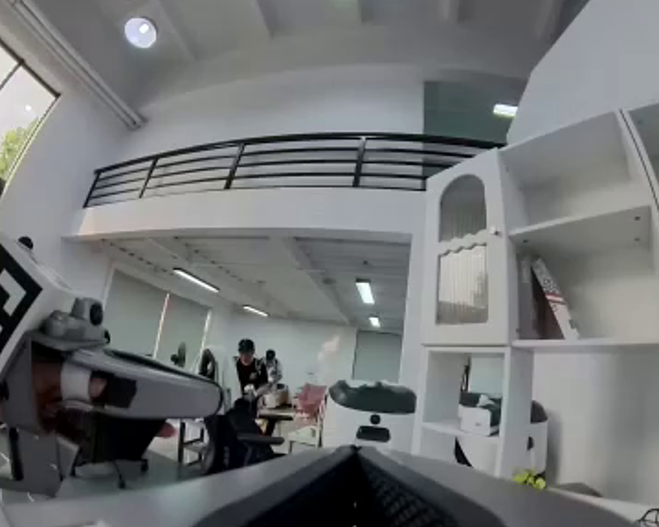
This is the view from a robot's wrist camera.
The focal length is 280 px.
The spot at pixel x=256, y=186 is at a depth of 3219 mm.
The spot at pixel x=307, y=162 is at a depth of 3112 mm.
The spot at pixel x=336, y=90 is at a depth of 3539 mm.
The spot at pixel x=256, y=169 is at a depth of 3291 mm.
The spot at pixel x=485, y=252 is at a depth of 747 mm.
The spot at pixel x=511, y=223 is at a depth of 739 mm.
